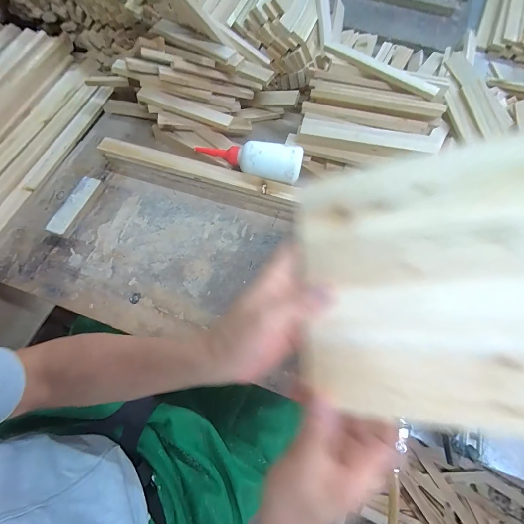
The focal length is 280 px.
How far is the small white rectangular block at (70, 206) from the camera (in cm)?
43.7
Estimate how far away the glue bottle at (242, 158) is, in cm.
45.2
